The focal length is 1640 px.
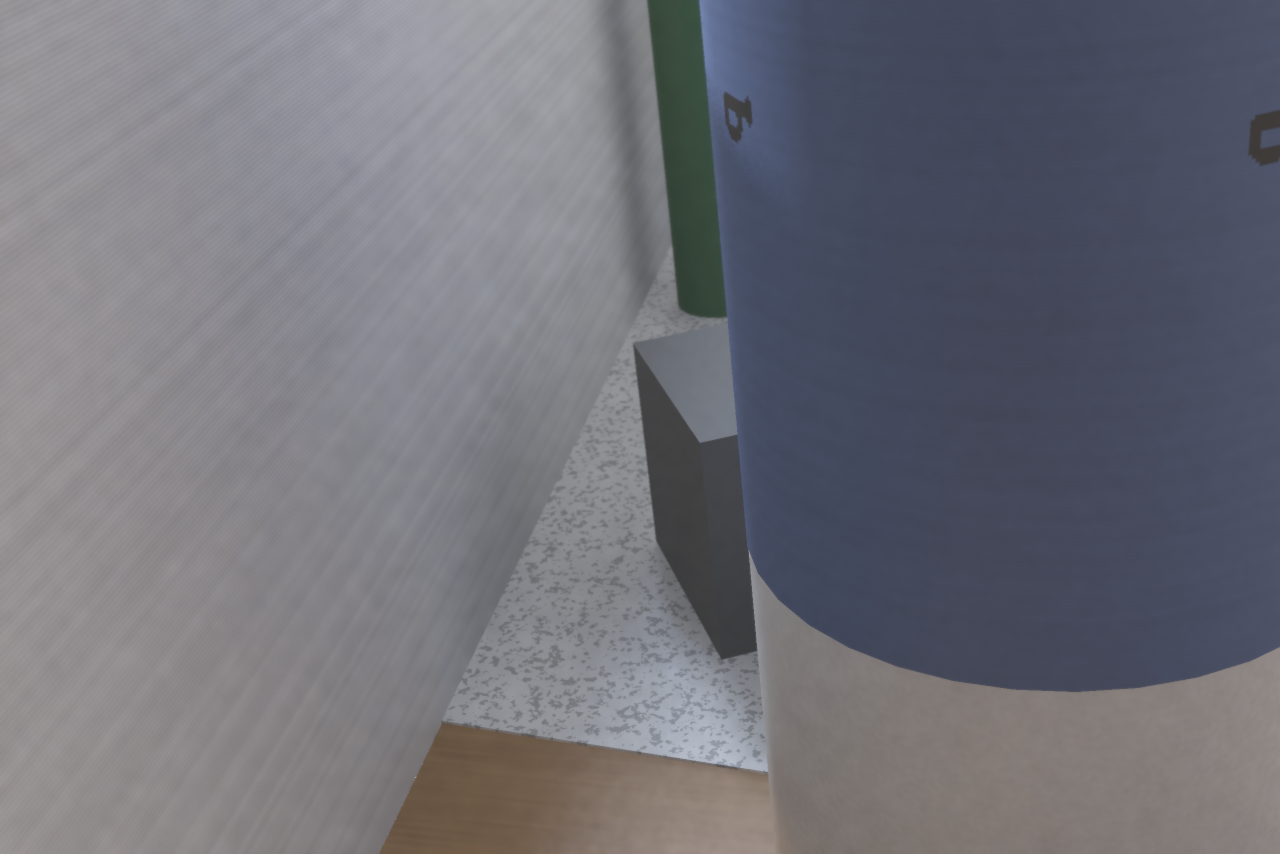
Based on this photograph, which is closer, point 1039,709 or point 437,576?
point 1039,709

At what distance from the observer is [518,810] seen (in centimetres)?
19.6

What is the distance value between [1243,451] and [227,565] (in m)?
0.09

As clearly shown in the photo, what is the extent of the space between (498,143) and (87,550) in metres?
0.12

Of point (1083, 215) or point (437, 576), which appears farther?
point (437, 576)

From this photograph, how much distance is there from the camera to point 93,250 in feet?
0.43

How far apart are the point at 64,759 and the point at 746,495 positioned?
0.07 meters

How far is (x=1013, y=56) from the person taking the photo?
11.6 centimetres

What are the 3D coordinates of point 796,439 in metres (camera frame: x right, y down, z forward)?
(0.014, 0.001, 0.144)

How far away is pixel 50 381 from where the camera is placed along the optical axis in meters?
0.13

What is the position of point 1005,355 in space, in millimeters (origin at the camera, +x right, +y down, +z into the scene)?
(28, -6, 127)

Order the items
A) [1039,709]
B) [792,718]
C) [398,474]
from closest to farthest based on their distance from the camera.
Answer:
[1039,709] → [792,718] → [398,474]

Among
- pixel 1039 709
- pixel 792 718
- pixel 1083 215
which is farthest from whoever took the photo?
pixel 792 718

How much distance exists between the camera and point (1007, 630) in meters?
0.14

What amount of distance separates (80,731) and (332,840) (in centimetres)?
5.4

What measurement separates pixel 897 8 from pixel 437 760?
122 mm

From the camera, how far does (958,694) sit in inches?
5.67

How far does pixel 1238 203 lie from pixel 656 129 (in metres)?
0.23

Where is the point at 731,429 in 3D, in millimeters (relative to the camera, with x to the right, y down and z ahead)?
(11, 0, 205)

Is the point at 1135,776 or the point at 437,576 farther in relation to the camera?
the point at 437,576

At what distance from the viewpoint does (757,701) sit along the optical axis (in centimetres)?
20.9

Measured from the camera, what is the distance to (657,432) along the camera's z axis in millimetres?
228

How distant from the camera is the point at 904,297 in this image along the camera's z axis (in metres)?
0.13
